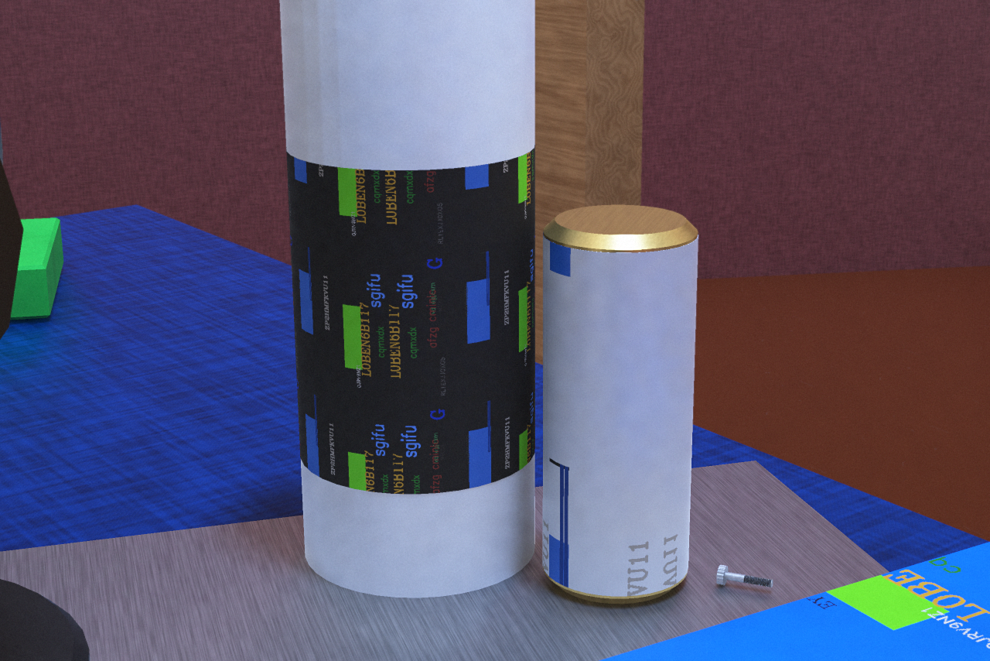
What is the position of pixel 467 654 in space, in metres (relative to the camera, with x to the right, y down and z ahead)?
(-0.009, 0.108, 0.544)

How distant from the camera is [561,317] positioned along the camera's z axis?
553 mm

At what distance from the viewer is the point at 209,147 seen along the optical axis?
3076 millimetres

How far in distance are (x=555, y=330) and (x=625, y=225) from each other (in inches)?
1.68

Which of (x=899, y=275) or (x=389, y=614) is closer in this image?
(x=389, y=614)

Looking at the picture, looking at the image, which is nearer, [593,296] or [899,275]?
[593,296]

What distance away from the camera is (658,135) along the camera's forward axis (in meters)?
3.193

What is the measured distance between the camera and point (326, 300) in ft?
1.843

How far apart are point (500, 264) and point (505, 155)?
3.7cm

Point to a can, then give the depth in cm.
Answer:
(618, 400), 55.1 cm

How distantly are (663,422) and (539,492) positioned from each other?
0.129 metres

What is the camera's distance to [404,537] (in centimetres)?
57.7

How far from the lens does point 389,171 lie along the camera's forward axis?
0.538 m

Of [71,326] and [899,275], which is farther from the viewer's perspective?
[899,275]

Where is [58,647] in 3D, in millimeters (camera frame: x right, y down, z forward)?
(-128, 93, 477)

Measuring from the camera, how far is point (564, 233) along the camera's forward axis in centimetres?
54.7

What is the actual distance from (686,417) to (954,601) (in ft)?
0.365

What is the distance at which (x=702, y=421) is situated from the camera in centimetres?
250.9
